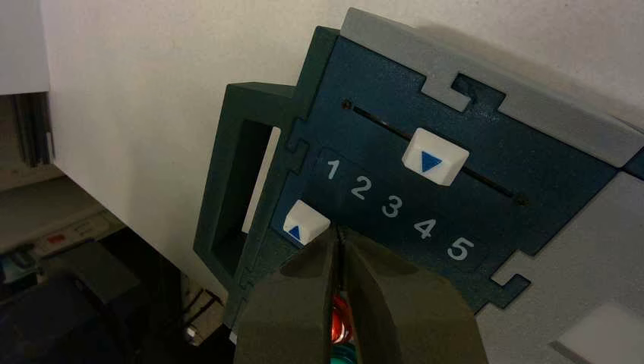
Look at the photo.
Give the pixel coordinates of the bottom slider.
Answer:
column 306, row 224
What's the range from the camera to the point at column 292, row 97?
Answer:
13.9 cm
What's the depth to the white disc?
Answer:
Can't see any white disc
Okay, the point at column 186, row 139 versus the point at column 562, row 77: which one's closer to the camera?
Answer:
The point at column 562, row 77
